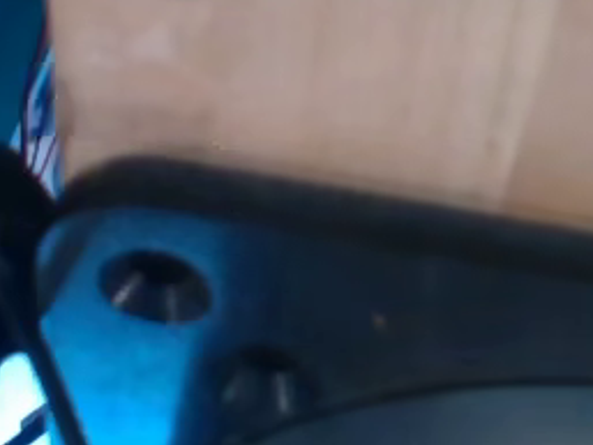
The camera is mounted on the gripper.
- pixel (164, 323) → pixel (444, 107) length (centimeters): 4
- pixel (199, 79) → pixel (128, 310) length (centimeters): 3
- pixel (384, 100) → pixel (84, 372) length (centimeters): 5
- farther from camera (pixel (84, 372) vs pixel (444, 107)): pixel (84, 372)
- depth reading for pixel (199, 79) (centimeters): 12
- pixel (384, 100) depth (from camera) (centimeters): 12
